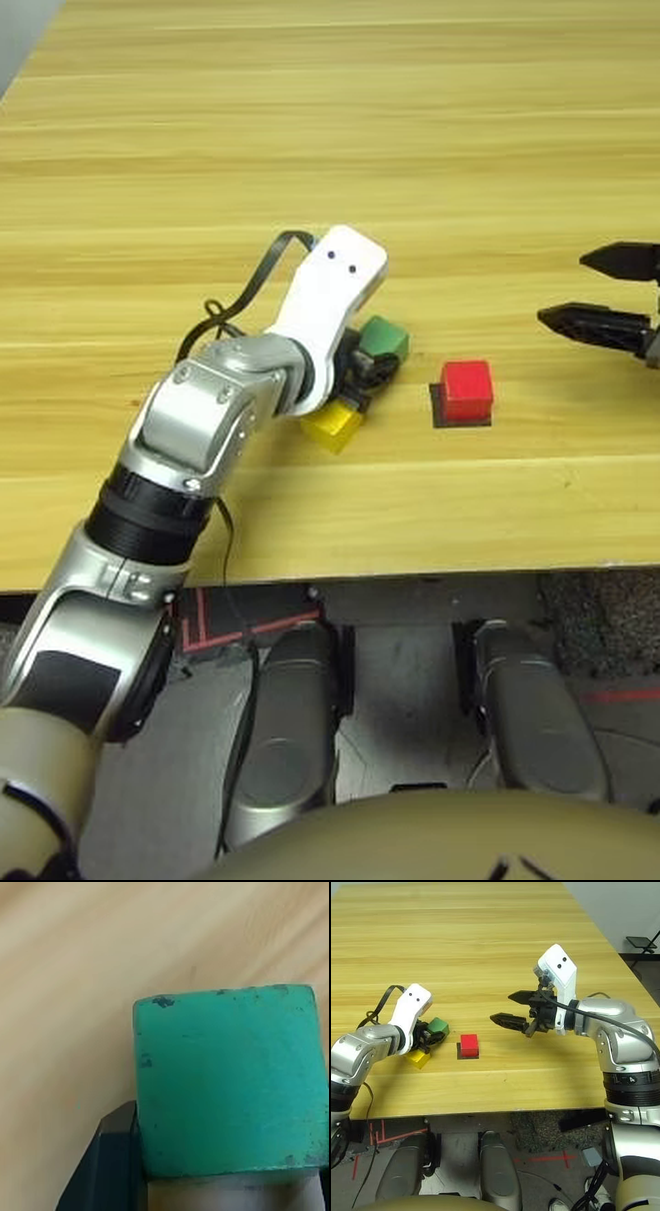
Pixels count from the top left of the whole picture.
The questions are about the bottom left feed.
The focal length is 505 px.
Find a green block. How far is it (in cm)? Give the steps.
Location: (232, 1080)
Edges: (137, 1096), (328, 1080)
Apparent size = sqrt((328 - 137)**2 + (1096 - 1080)**2) = 192 px
Physical size ~ 4.1 cm
Depth = focal length * physical size / apparent size = 505 * 4.1 / 192 = 10.8 cm
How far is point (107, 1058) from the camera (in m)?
0.16
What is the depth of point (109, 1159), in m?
0.10
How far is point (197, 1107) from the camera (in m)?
0.11
